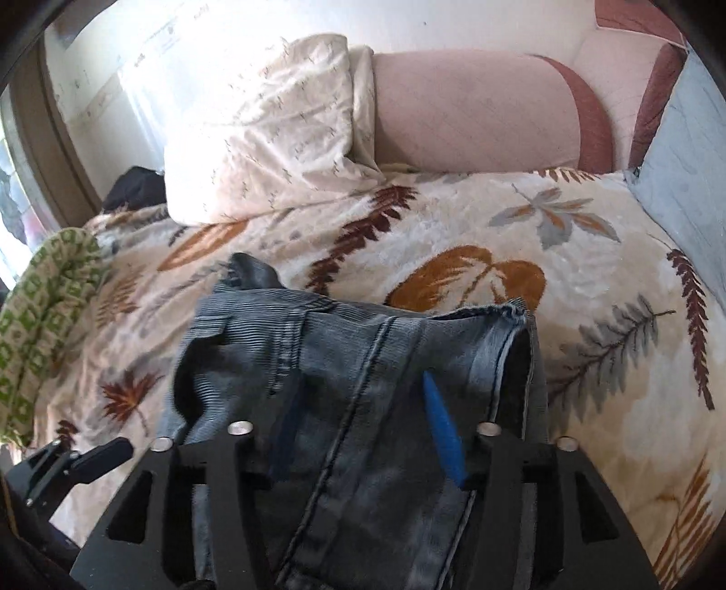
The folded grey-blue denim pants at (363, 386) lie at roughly 11.5 cm from the camera.
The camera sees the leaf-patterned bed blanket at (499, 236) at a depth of 24.7 cm.
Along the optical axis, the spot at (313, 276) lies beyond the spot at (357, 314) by 11.9 cm.
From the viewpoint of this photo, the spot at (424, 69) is 31.5 cm away.
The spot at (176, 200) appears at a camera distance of 39.1 cm.
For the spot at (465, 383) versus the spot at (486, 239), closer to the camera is the spot at (465, 383).
